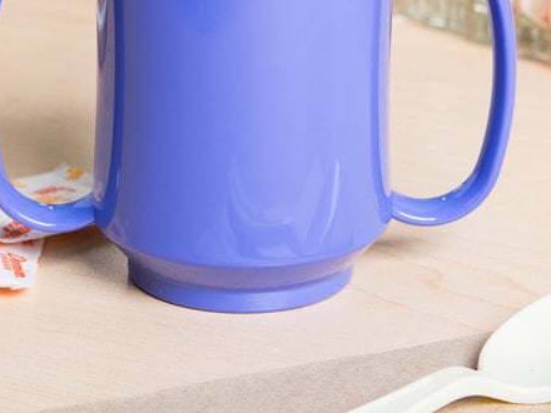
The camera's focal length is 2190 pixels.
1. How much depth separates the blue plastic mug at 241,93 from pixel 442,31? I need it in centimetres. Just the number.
22.1
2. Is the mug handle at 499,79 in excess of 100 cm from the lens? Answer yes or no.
no
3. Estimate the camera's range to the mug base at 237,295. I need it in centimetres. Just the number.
56.7
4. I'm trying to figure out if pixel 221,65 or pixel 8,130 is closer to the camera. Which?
pixel 221,65
